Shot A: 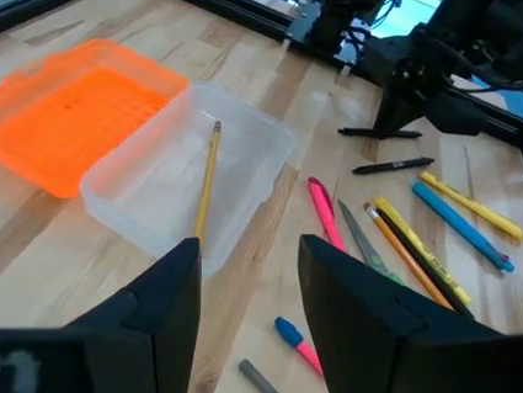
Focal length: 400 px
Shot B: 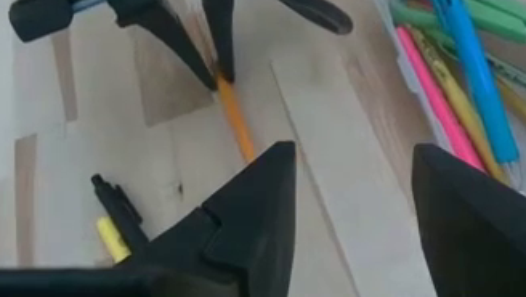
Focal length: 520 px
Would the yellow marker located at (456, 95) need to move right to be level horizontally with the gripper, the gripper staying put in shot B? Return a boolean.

False

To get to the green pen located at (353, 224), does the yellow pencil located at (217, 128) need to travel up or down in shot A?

Down

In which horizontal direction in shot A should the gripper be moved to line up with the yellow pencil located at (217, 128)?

Left

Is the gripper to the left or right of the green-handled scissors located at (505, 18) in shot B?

Left

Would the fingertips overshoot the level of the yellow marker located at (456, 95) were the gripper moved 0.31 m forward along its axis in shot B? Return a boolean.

True

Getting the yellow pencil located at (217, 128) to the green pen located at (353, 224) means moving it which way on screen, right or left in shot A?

Right

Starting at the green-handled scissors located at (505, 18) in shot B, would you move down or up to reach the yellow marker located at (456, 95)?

Down

